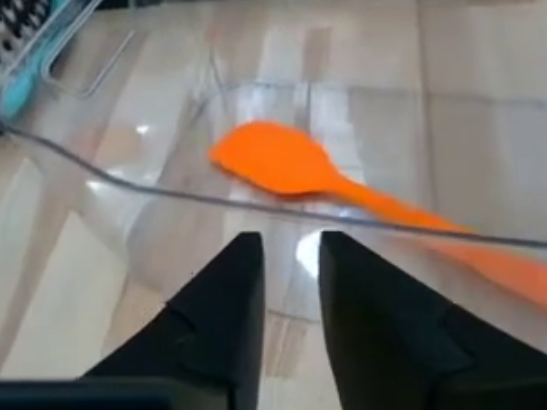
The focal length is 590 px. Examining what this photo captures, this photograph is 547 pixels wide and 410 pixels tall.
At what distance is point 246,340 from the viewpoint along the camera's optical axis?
71 millimetres

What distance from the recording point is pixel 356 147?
0.302m

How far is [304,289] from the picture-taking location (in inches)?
9.98

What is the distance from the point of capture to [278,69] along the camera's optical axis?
35.2 centimetres

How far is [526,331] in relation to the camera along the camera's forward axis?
22.8cm

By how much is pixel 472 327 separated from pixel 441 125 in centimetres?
24.6

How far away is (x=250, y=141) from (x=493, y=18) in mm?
172

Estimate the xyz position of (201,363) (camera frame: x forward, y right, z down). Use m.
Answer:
(0.061, -0.008, 0.016)

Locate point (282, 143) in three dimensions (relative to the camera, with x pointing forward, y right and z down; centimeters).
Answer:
(30.1, 0.4, -3.2)

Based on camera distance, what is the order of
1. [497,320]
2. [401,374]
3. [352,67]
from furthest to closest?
[352,67] → [497,320] → [401,374]

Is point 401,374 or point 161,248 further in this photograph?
point 161,248

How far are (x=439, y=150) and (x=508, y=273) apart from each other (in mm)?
73

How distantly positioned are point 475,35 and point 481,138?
86 mm

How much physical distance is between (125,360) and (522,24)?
0.347 m

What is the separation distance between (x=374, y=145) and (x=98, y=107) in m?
0.170

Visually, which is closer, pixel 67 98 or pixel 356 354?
pixel 356 354

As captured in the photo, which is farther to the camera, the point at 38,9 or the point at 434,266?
the point at 38,9

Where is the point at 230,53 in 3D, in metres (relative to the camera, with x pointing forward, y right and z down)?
(0.370, -0.028, -0.097)

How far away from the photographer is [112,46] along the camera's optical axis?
1.291 ft

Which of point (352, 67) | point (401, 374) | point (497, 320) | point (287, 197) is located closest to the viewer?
point (401, 374)

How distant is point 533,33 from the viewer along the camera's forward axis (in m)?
0.337

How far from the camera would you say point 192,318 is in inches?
2.83

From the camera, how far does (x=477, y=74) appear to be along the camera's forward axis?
32.3 centimetres
